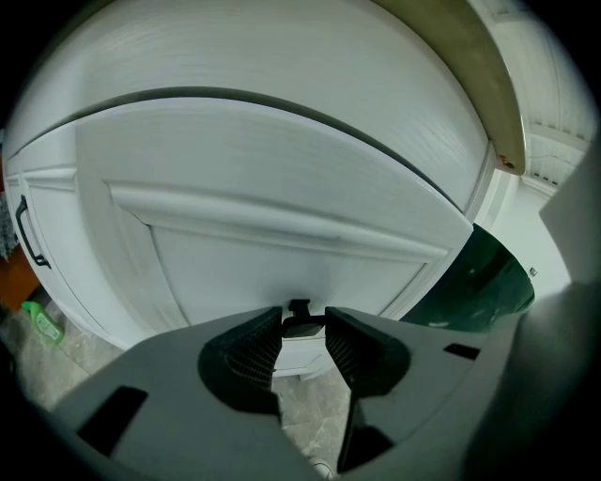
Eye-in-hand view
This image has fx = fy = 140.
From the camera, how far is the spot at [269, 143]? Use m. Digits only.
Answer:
0.046
